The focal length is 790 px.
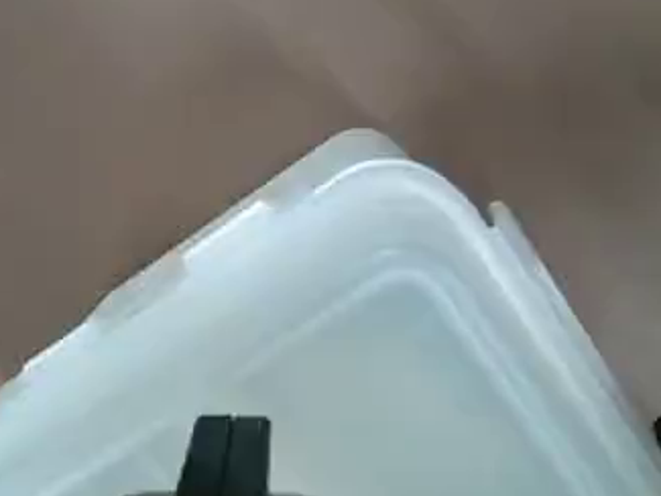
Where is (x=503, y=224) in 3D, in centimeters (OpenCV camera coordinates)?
(6.2, -0.9, 28.8)

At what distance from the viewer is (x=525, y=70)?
0.273 metres

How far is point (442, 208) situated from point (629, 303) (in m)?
0.158

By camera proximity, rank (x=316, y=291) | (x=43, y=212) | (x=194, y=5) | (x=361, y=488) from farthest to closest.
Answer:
1. (x=43, y=212)
2. (x=194, y=5)
3. (x=361, y=488)
4. (x=316, y=291)

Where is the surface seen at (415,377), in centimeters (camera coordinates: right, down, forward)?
(1.8, 2.7, 16.9)

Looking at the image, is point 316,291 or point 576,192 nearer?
point 316,291

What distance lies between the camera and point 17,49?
0.266 m

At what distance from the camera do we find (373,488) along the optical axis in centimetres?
18.6

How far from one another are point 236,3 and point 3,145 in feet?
0.324

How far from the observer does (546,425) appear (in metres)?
0.174

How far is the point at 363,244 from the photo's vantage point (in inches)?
6.39

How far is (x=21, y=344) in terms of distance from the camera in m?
0.299

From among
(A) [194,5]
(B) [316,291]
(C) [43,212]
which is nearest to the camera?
(B) [316,291]

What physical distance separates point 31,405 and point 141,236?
11.3 cm

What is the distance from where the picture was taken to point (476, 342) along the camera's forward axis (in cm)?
16.5

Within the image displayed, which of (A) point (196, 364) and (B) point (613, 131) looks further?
(B) point (613, 131)

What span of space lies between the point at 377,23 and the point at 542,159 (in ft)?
0.247

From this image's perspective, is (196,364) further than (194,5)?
No

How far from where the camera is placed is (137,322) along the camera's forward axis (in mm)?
177

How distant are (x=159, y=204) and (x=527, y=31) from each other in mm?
142

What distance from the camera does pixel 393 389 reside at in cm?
17.0

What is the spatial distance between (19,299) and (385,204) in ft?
0.598

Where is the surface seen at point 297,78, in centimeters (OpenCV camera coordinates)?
(-1.2, -5.9, 27.2)
